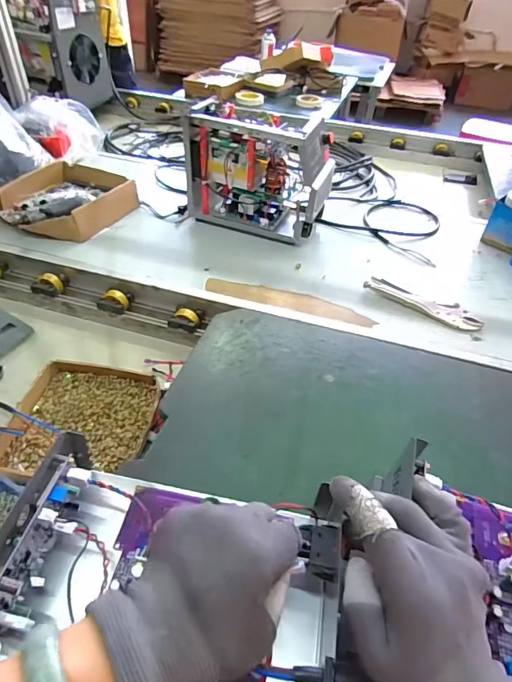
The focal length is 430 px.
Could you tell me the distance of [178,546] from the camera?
255 millimetres

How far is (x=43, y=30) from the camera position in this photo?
138.5 centimetres

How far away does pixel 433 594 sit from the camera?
235 millimetres

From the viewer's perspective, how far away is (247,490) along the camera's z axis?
52.7 centimetres

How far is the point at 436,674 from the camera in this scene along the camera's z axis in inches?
8.78

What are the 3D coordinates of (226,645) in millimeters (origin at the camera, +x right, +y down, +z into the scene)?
(-15, 160, 227)

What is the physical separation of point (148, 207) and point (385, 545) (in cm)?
96.3

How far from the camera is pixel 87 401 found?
2.233ft

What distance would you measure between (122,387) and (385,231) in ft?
2.255

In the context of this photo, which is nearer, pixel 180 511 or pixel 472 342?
pixel 180 511

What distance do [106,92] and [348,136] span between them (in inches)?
36.32

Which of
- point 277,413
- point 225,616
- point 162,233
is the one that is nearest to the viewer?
point 225,616

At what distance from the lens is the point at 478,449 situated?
1.872ft

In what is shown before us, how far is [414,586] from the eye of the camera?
238 millimetres

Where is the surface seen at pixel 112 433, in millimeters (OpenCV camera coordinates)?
(-216, 139, 647)

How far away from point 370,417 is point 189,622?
0.436 metres

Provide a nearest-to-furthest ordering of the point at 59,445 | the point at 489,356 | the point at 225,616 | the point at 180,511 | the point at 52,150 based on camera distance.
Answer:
the point at 225,616 → the point at 180,511 → the point at 59,445 → the point at 489,356 → the point at 52,150

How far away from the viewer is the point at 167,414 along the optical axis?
0.605 m

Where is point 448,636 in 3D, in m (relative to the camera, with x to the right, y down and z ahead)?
(0.102, 0.157, 0.228)

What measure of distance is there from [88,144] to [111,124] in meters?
0.495

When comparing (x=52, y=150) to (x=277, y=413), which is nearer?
(x=277, y=413)

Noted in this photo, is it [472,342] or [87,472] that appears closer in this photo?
[87,472]

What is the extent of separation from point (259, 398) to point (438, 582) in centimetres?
40.6
